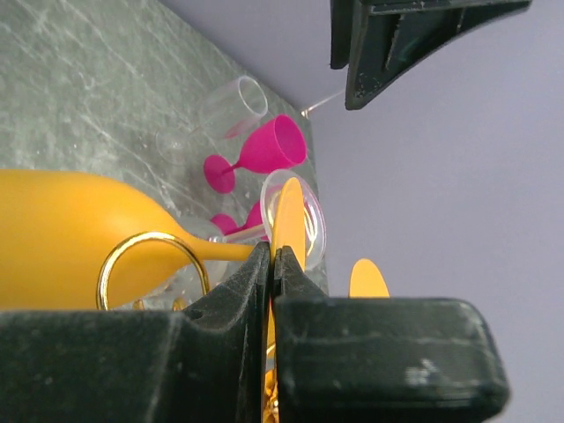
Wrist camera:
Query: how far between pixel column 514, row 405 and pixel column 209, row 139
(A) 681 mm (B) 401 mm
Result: (A) 681 mm
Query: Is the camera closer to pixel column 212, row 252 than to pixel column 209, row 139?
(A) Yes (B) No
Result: (A) Yes
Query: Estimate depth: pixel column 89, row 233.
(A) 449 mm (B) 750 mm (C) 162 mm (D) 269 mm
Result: (C) 162 mm
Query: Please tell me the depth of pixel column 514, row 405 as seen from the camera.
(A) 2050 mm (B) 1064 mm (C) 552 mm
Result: (C) 552 mm
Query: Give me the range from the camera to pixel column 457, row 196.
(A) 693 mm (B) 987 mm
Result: (A) 693 mm
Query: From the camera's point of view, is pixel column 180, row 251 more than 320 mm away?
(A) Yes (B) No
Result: (B) No
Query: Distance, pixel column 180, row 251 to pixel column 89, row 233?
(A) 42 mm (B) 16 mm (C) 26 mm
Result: (A) 42 mm
